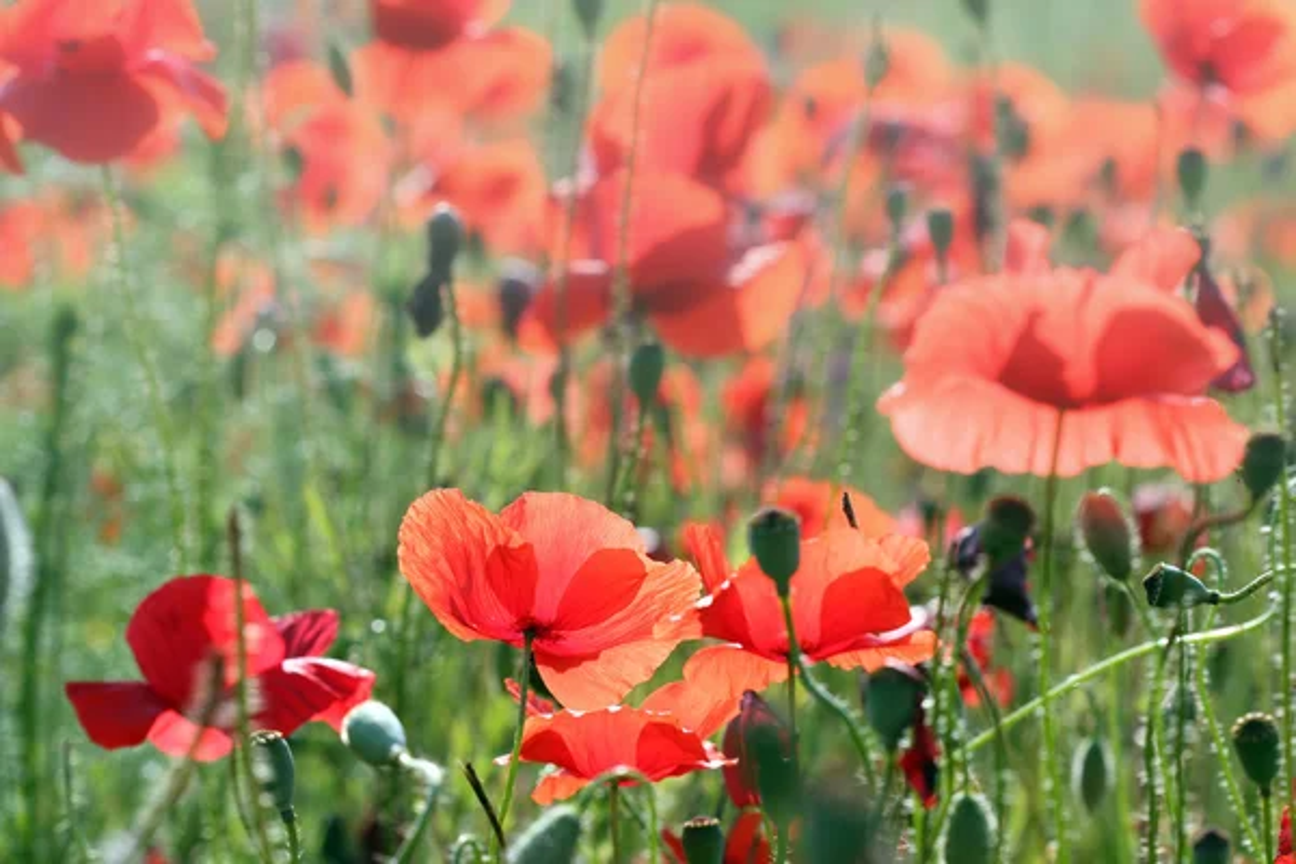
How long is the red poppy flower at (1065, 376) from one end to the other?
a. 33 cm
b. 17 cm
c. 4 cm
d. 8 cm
d.
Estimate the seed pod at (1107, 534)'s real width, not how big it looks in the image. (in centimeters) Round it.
1 cm
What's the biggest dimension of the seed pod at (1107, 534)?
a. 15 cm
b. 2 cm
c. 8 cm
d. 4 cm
b.
